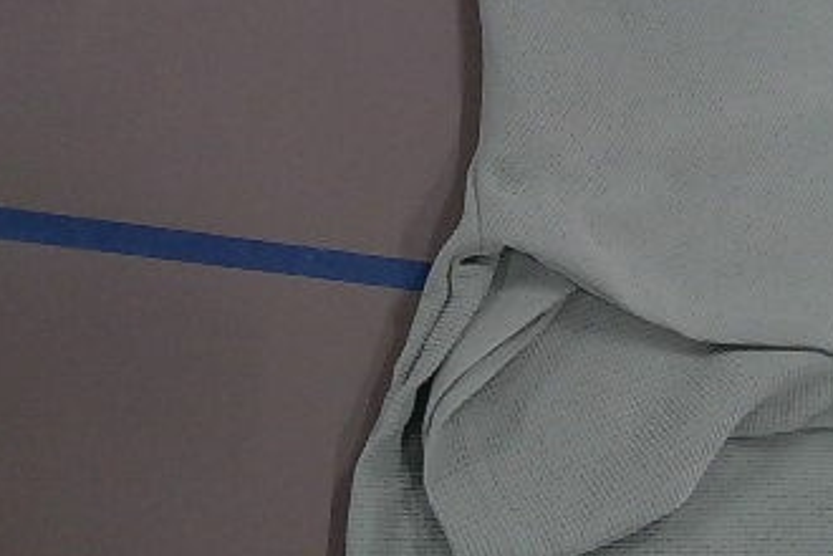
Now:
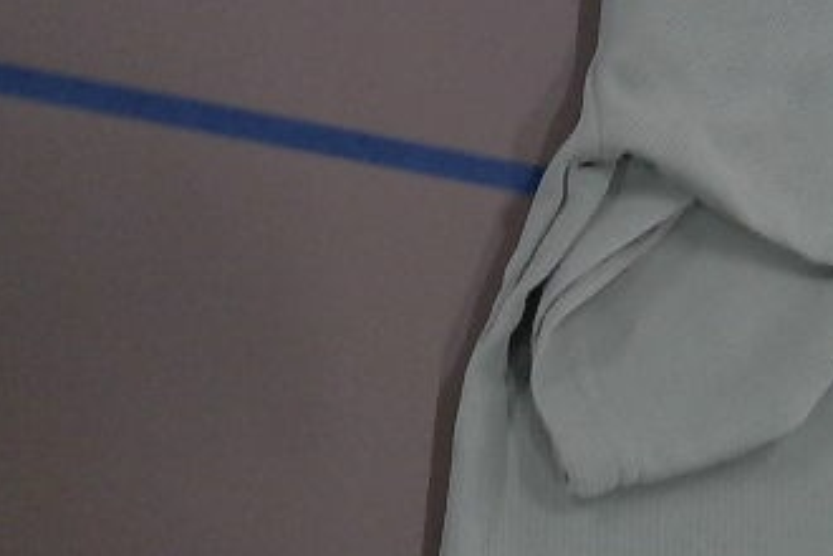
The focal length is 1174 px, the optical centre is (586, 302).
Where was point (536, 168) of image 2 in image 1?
[423, 265]
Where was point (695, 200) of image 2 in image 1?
[576, 287]
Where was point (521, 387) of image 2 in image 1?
[414, 483]
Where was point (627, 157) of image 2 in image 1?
[508, 250]
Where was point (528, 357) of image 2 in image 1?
[420, 453]
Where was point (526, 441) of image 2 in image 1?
[421, 533]
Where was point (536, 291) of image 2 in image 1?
[424, 388]
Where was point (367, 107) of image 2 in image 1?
[254, 217]
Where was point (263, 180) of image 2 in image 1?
[155, 295]
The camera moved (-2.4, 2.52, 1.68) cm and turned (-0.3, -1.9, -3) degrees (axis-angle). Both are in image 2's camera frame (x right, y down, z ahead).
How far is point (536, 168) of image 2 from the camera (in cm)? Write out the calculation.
In image 1: (423, 265)
Lens distortion: small
Without the rotation = (423, 265) rotated by (0.3, 1.9, 3) degrees = (465, 252)
Disparity in y = 252 - 168 = 84 px
Pixels from centre = 252 - 302 = -50 px
Depth = (focal length · move down - pixels from centre · move ahead) / disparity = (1174 · 2.52 - (-50) · 1.68) / 84 = (2958.48 - (-84)) / 84 = 3042.48 / 84 = 36.2 cm
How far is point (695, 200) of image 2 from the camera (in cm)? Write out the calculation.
In image 1: (576, 287)
Lens distortion: small
Without the rotation = (576, 287) rotated by (0.3, 1.9, 3) degrees = (616, 281)
Disparity in y = 281 - 200 = 81 px
Pixels from centre = 281 - 302 = -21 px
Depth = (focal length · move down - pixels from centre · move ahead) / disparity = (1174 · 2.52 - (-21) · 1.68) / 81 = (2958.48 - (-35.28)) / 81 = 2993.76 / 81 = 37.0 cm
